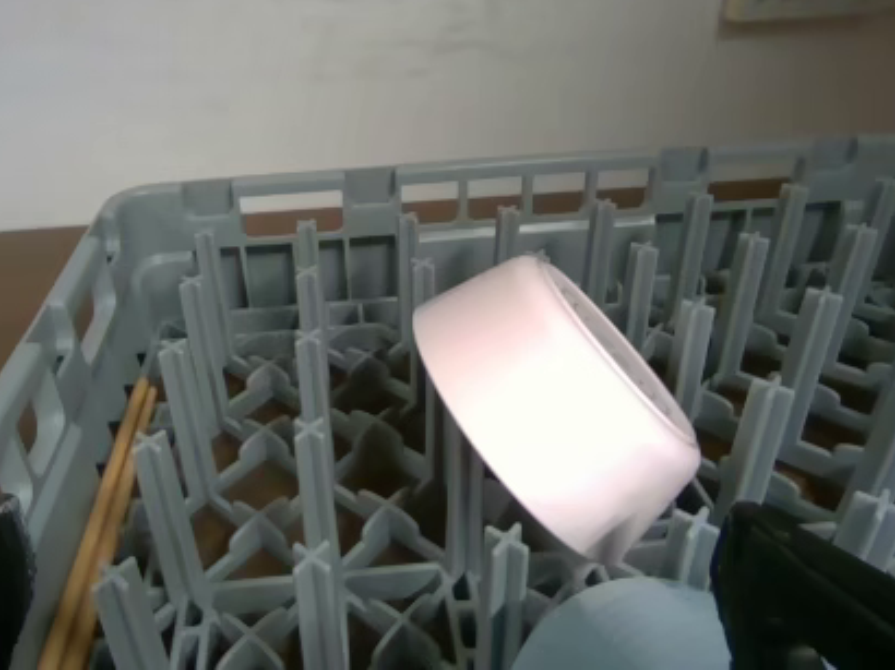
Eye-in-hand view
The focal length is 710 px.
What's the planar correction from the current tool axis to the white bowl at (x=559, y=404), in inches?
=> Shift 2.4 in right and 2.3 in down.
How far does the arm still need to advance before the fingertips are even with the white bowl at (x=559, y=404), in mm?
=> Approx. 113 mm.
